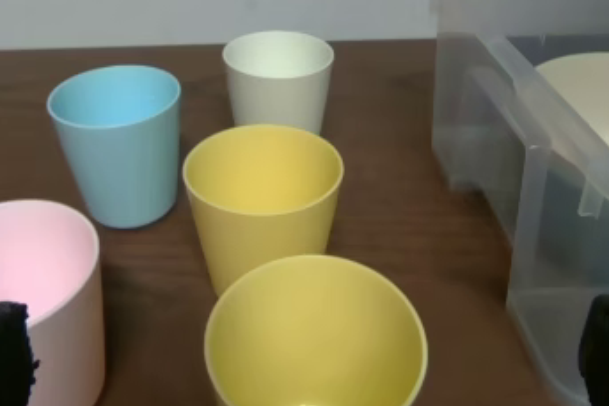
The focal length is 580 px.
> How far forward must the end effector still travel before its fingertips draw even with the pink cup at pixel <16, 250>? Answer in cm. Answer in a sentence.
For the fingertips to be even with the pink cup at pixel <16, 250>, the arm must advance 13.6 cm.
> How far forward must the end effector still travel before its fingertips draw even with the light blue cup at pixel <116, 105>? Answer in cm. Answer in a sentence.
For the fingertips to be even with the light blue cup at pixel <116, 105>, the arm must advance 26.2 cm.
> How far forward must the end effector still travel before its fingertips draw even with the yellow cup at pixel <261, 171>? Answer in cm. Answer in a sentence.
For the fingertips to be even with the yellow cup at pixel <261, 171>, the arm must advance 20.3 cm.
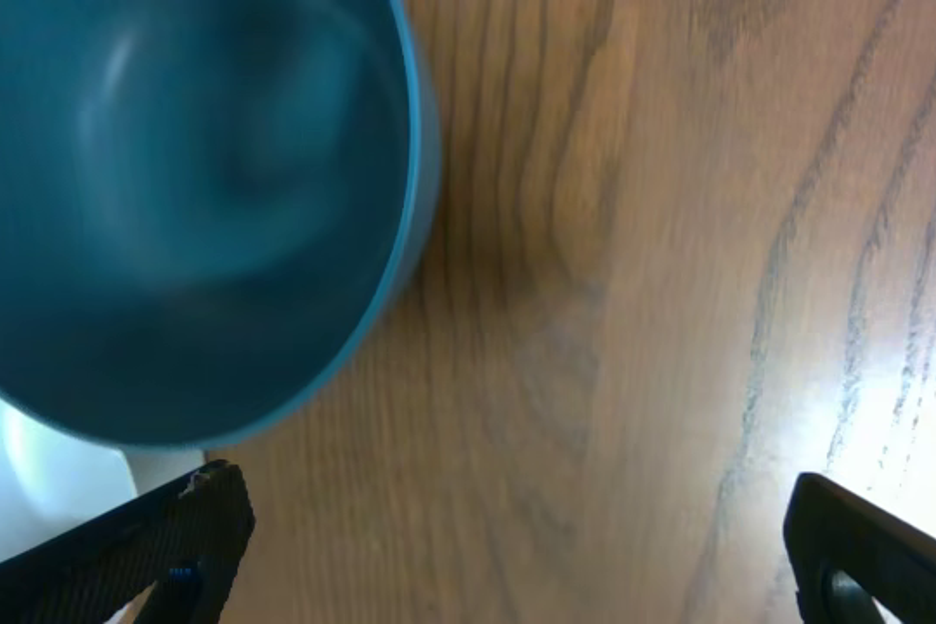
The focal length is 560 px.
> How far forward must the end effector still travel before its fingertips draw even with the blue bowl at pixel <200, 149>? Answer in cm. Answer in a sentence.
For the fingertips to be even with the blue bowl, the arm must advance 13.8 cm.
